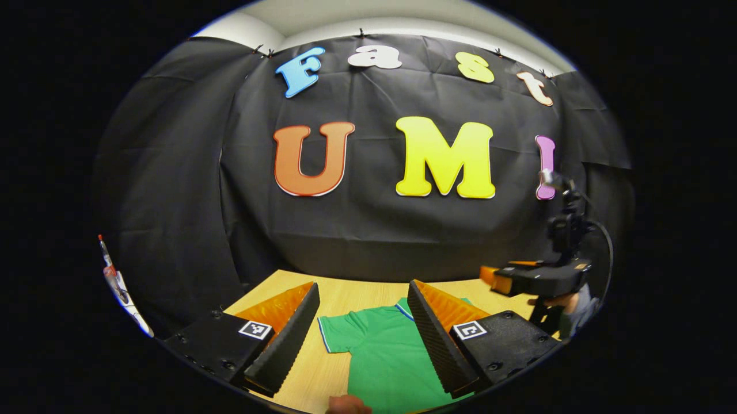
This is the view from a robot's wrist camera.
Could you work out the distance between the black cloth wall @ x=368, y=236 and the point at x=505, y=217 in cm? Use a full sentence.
Measured point to point, the black cloth wall @ x=368, y=236 and the point at x=505, y=217 are 46.2cm apart.

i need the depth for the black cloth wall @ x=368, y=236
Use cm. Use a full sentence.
The camera is separated from the black cloth wall @ x=368, y=236 by 56.6cm.

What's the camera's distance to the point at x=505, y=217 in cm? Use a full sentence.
The photo places the point at x=505, y=217 at a depth of 48.4cm.

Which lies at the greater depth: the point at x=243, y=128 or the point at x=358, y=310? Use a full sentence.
Comparing the point at x=243, y=128 with the point at x=358, y=310, the object at greater depth is the point at x=243, y=128.

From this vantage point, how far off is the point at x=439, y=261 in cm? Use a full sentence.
In this image, the depth of the point at x=439, y=261 is roughly 54.9cm.

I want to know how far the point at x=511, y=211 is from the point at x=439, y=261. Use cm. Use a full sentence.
From the point at x=511, y=211 to the point at x=439, y=261 it is 31.6cm.

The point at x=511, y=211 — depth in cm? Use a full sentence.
From where the picture was taken, the point at x=511, y=211 is about 47.6cm away.

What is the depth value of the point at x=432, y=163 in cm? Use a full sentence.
Measured from the camera, the point at x=432, y=163 is 52.7cm away.

